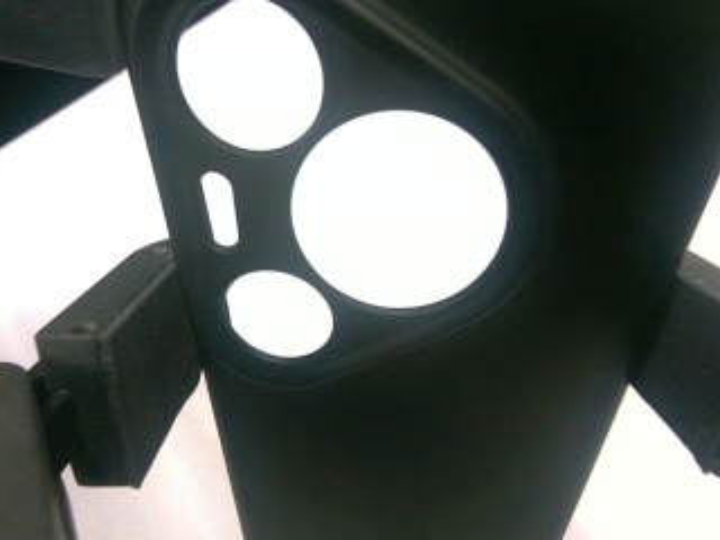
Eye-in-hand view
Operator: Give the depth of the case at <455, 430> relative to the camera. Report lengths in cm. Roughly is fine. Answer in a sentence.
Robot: The case at <455, 430> sits about 9 cm away.
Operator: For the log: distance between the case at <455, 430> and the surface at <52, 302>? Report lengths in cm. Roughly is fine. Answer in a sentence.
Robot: They're about 26 cm apart.
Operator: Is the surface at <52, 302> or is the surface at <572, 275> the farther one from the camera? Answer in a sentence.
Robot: The surface at <52, 302> is deeper.
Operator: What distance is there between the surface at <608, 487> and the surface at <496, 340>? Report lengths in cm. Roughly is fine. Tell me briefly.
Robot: roughly 12 cm
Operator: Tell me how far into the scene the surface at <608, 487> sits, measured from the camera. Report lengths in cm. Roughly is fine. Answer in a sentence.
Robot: I'd estimate 16 cm.
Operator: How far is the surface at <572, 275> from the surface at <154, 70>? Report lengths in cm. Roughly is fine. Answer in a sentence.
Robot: That's roughly 7 cm.
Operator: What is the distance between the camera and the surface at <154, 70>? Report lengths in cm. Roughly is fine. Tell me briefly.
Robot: 7 cm.
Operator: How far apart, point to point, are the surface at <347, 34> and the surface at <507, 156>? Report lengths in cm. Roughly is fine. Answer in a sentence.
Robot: It comes to 3 cm.
